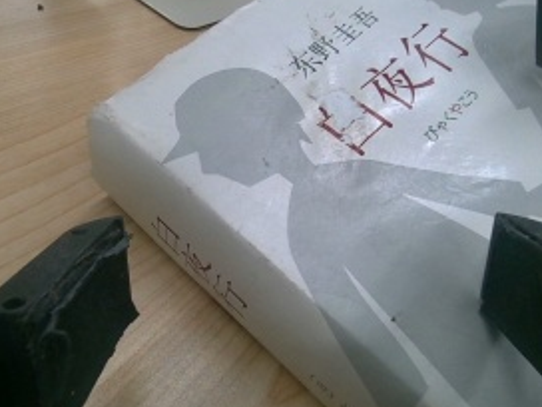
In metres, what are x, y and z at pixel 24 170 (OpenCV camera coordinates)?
(-0.091, -0.012, 0.157)

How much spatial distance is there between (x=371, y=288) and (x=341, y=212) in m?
0.02

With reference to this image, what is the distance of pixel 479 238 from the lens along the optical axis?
0.11 meters

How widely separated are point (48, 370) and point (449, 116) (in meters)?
0.13

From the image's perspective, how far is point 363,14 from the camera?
157 mm

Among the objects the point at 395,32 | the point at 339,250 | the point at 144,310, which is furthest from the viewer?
the point at 395,32

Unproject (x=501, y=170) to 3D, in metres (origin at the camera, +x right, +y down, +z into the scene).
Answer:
(0.064, -0.009, 0.121)

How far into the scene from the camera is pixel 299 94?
5.44 inches

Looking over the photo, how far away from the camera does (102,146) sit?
0.437 feet

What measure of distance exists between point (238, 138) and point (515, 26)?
11.2cm

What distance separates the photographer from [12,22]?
213mm

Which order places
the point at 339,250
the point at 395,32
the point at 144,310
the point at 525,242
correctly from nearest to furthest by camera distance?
1. the point at 525,242
2. the point at 339,250
3. the point at 144,310
4. the point at 395,32

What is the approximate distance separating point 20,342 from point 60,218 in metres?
0.10

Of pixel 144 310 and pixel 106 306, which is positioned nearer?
pixel 106 306

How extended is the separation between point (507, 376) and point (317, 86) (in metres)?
0.10

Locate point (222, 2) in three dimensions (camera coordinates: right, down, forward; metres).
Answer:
(-0.030, -0.123, 0.266)

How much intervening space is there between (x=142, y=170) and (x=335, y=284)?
0.209ft

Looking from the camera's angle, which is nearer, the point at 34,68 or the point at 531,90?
the point at 531,90

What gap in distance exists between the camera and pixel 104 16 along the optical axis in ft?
0.77

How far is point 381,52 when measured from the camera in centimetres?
14.9

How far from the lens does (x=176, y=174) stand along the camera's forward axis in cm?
11.8

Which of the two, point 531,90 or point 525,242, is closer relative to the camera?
point 525,242

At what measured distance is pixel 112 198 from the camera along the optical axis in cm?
14.5
